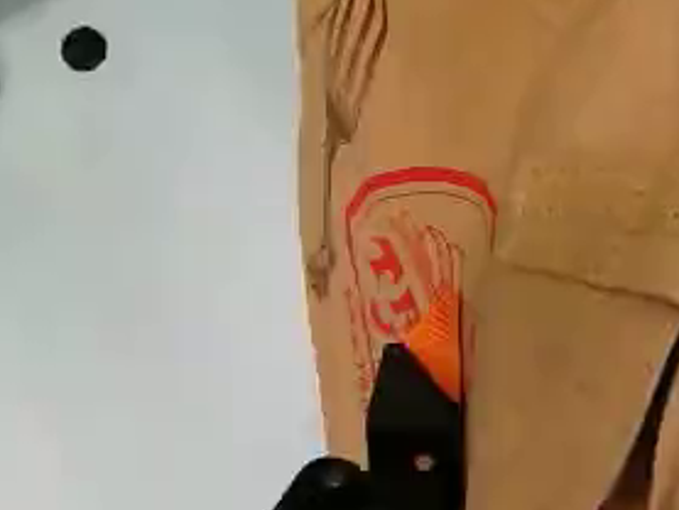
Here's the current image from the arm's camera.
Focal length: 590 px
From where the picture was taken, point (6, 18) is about 42.9 inches away.
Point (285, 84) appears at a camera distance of 38.4 inches.
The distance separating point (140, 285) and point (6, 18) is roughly 19.8 inches.
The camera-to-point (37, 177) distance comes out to 41.8 inches.
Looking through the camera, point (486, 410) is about 4.6 inches away.
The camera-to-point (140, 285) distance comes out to 40.0 inches.
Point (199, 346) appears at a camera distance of 39.1 inches.
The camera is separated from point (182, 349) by 39.3 inches.
